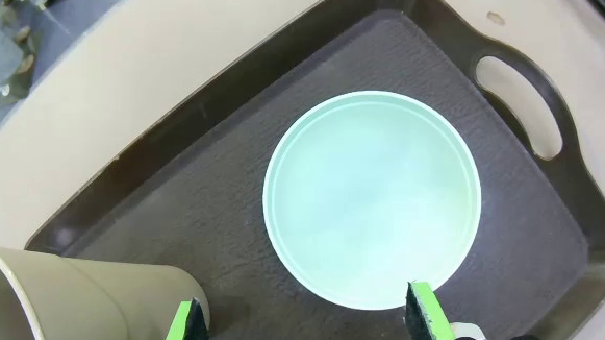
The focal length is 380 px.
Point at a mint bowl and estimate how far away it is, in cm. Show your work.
Location: (373, 199)
Endpoints: (275, 249), (468, 148)
Size in the image = √((468 − 275)² + (249 − 148)²) = 218 px
True size ≈ 11.3 cm
Depth = focal length × true size ÷ size in the image = 380 × 11.3 ÷ 218 = 19.7 cm
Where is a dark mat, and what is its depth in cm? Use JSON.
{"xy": [220, 205], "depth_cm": 25.8}
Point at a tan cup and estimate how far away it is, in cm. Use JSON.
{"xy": [55, 320], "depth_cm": 9.8}
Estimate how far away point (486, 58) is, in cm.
25.1
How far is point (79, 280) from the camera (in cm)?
12.7
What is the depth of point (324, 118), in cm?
20.5
